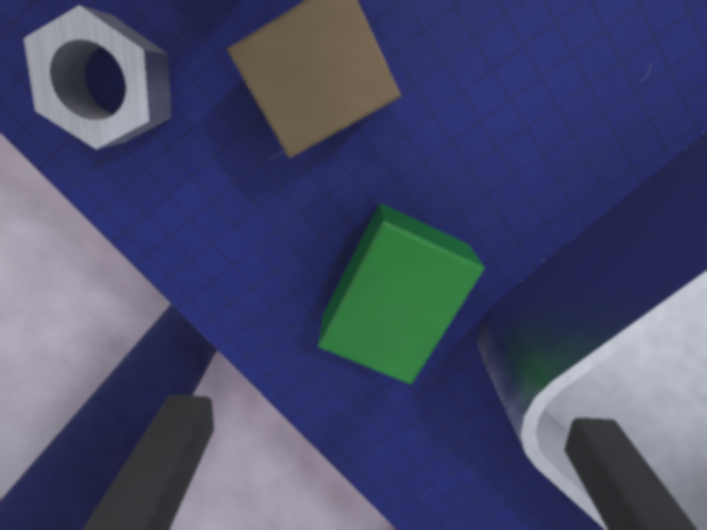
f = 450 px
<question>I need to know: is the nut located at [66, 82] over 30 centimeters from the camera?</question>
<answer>nope</answer>
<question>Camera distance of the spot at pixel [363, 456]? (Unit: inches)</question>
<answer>Estimated at 9.2 inches.</answer>
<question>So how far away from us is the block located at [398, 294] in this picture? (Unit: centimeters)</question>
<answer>That's 16.8 centimeters.</answer>
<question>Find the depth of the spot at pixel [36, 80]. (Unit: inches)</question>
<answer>The camera is 5.9 inches from the spot at pixel [36, 80].</answer>
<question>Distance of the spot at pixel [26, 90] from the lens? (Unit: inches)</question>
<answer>The depth is 6.7 inches.</answer>
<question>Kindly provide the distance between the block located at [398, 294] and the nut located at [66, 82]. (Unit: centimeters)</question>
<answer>The distance is about 14.0 centimeters.</answer>
